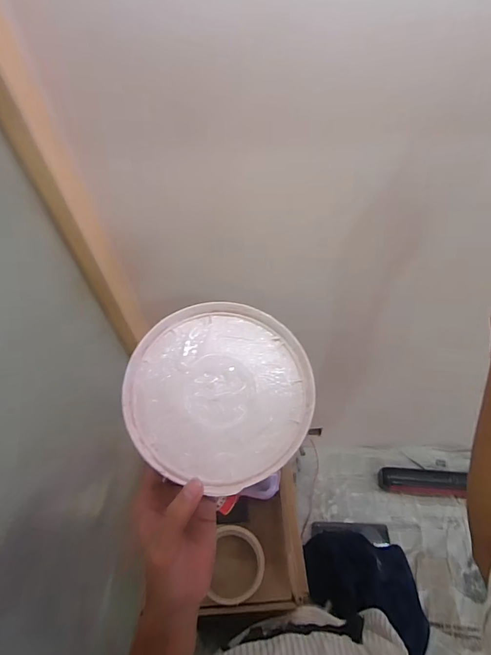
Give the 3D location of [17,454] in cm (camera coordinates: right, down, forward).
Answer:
(-29.7, 16.6, 50.4)

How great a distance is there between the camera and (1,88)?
0.27 metres

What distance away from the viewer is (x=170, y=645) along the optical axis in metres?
0.33

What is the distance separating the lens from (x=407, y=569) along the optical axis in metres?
0.81

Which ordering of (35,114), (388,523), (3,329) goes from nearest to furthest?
(35,114) < (3,329) < (388,523)

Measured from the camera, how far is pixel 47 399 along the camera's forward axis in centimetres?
53.9

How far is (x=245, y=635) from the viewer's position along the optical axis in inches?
19.84

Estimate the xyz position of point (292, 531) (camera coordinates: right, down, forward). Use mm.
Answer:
(92, 400, 757)

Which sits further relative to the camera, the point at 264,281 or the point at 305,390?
the point at 264,281

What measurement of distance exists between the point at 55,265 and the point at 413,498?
0.89m

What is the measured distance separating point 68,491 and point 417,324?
570 mm

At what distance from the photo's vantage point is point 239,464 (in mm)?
339

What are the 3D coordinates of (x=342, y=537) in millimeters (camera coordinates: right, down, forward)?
(198, 430, 790)

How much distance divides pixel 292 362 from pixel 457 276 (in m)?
0.26

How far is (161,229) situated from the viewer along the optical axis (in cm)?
45.7

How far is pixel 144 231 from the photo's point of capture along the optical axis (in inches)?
17.67

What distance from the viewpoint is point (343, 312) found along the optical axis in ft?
1.77

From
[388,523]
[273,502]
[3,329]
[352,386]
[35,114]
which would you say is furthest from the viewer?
[388,523]

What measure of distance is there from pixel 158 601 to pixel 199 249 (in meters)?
0.37

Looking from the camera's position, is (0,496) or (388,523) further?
(388,523)

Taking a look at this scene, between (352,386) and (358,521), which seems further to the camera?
(358,521)

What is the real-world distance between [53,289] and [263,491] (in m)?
0.42

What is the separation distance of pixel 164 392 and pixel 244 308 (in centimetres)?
11.6
